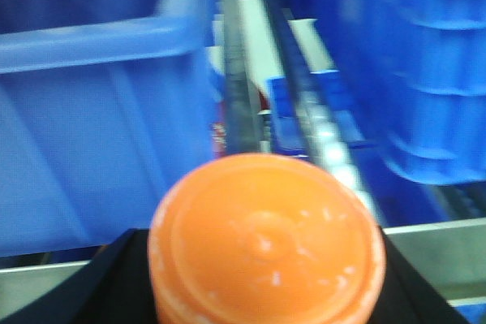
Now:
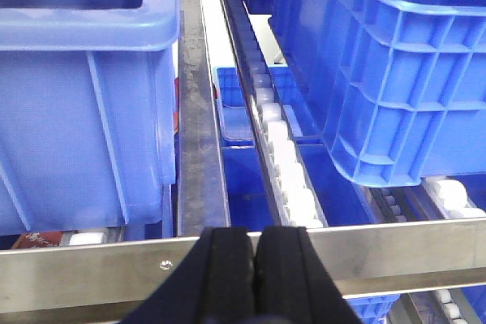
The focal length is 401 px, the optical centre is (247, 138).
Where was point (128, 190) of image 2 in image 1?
hidden
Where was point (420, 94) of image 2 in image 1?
[472, 76]
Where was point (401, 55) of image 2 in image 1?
[445, 35]
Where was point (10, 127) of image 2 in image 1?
[54, 144]
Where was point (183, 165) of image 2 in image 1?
hidden
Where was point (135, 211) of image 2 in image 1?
hidden
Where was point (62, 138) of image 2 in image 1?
[101, 151]
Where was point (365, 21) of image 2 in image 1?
[402, 5]
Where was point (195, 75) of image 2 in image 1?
[239, 84]
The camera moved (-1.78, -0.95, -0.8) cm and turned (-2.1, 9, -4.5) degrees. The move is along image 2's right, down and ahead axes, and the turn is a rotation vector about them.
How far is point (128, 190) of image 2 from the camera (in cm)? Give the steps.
In image 1: hidden, so can't triangulate
Estimated depth ≈ 27.8 cm
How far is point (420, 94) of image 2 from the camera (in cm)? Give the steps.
In image 1: (472, 76)
Lens distortion: small
Corrected for the turn = (472, 76) rotated by (2.1, -9, 4.5) degrees = (401, 80)
Disparity in x = 401 − 420 = -19 px
Pixels from centre = 401 − 247 = 154 px
Depth = (focal length × move right − pixels from centre × move ahead) ÷ disparity = (401 × (-1.78) − 154 × (-0.8)) ÷ (-19) = (-713.78 − (-123.2)) ÷ (-19) = -590.58 ÷ (-19) = 31.1 cm
